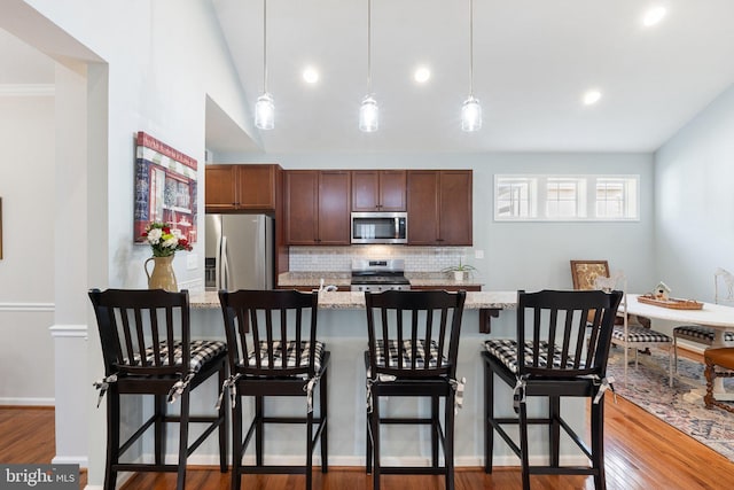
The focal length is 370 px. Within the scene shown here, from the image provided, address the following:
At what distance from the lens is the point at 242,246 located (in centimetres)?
404

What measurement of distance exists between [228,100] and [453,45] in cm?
230

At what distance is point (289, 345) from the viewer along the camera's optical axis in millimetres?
1964

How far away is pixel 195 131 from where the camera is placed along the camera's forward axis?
2.90 m

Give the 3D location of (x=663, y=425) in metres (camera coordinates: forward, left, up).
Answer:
(2.75, -2.21, -1.34)

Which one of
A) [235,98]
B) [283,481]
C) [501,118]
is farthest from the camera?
[501,118]

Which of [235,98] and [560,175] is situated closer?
[235,98]

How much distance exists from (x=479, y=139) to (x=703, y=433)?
3708 mm

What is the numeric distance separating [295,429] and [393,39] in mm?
3504

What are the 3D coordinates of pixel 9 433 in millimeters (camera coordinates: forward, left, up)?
(2611, 2531, -1333)

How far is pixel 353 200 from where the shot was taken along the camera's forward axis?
4.77 metres

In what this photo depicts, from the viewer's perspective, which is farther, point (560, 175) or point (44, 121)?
point (560, 175)

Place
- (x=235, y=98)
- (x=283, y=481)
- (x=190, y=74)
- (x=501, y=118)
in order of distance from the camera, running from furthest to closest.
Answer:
(x=501, y=118) > (x=235, y=98) > (x=190, y=74) > (x=283, y=481)

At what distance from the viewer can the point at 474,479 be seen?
2123mm

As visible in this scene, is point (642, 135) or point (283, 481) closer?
point (283, 481)

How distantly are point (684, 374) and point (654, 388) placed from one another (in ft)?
2.22

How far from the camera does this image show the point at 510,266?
5.20 meters

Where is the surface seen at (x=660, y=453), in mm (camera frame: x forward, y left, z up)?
(2365, -1880, -1339)

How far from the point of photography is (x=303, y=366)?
1.70m

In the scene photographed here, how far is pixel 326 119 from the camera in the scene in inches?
181

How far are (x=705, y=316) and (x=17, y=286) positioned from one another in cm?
572

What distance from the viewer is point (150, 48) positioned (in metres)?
2.32

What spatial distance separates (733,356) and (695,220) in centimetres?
254
